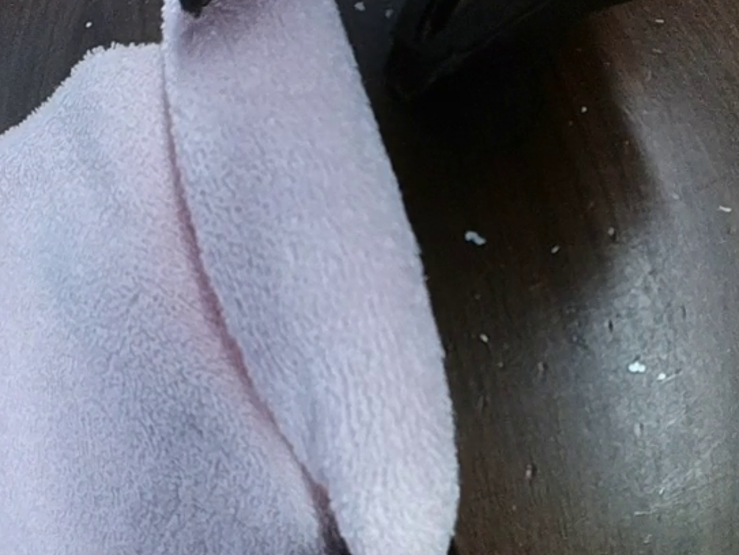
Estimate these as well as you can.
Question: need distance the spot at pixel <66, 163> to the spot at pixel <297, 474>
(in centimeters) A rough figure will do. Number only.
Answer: 11

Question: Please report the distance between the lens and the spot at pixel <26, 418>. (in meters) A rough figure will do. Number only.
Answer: 0.11

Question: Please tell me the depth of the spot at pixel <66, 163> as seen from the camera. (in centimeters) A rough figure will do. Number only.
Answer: 11

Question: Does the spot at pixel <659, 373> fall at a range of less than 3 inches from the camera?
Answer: No.

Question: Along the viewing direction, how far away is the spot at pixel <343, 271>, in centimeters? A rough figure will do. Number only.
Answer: 8

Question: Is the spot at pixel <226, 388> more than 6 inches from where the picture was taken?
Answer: No.

